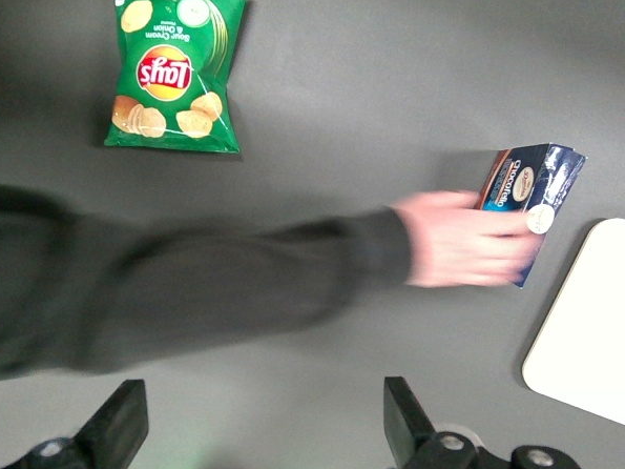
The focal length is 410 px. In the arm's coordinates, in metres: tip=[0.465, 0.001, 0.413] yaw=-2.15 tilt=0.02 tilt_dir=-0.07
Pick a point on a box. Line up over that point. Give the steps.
Box: pixel (536, 179)
Where the gripper would land: (275, 288)
Offset right in the picture ≈ 0.238 m
Offset up in the picture ≈ 0.079 m
Picture right, in the arm's axes = (cos(yaw), sin(yaw)) = (cos(-2.15), sin(-2.15)) = (-0.547, -0.837)
Picture up, in the arm's axes = (-sin(yaw), cos(yaw)) = (0.837, -0.547)
Move = offset right · picture right + offset up · picture up = 0.238 · (-0.547, -0.837) + 0.079 · (0.837, -0.547) = (-0.064, -0.242) m
New position = tip + move = (0.465, 0.001) + (-0.064, -0.242) = (0.401, -0.241) m
Length of the move = √((-0.064)² + (-0.242)²) = 0.250 m
Lined up already (within 0.02 m)? 0.250 ≥ 0.02, so no
